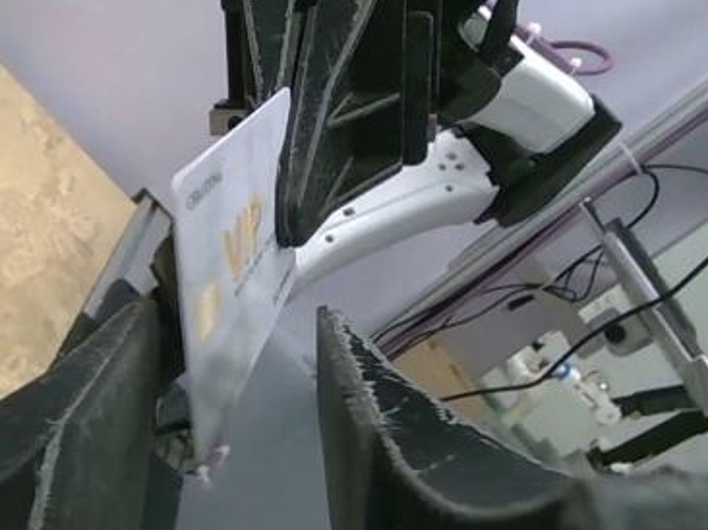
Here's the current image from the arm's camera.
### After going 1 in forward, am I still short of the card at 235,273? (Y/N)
N

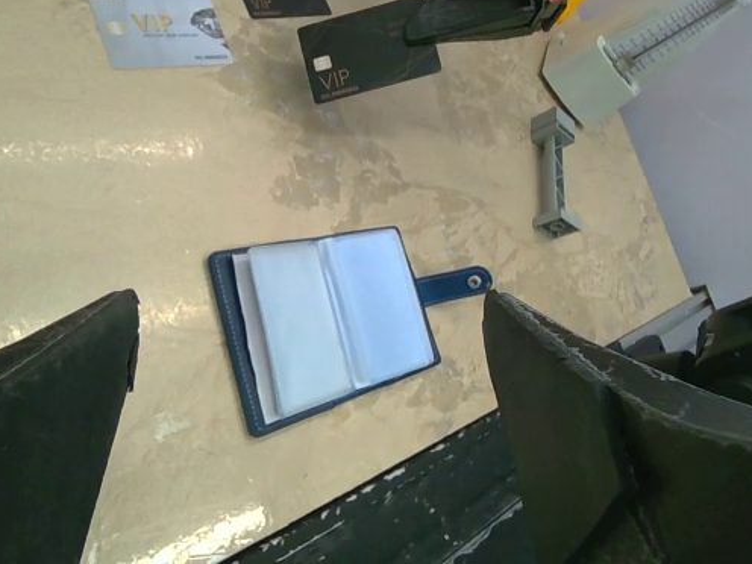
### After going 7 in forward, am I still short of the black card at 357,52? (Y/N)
Y

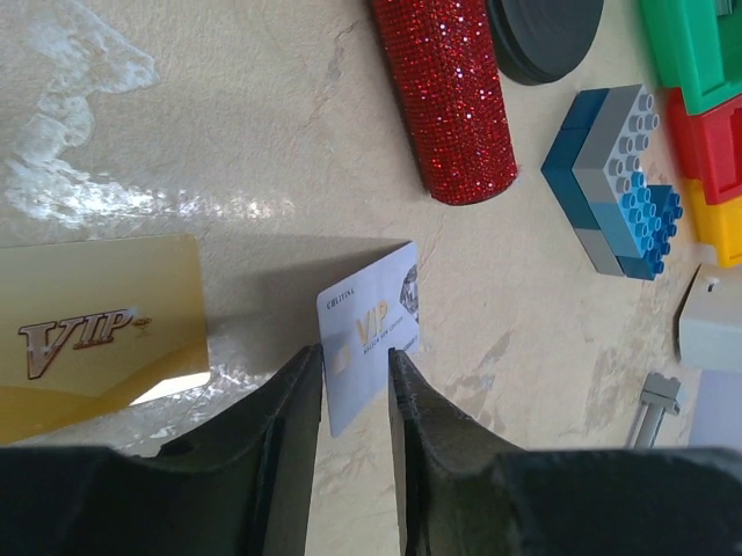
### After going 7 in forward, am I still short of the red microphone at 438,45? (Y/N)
N

